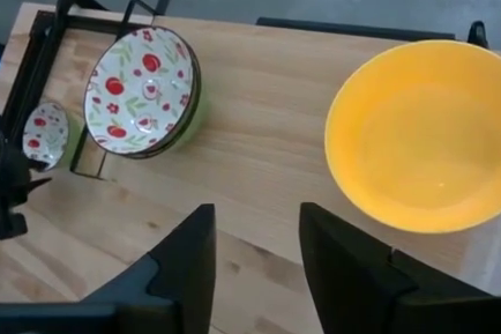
camera-to-yellow bowl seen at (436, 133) distance: 10 inches
the yellow bowl lateral displacement from the gripper axis: 5 inches to the right
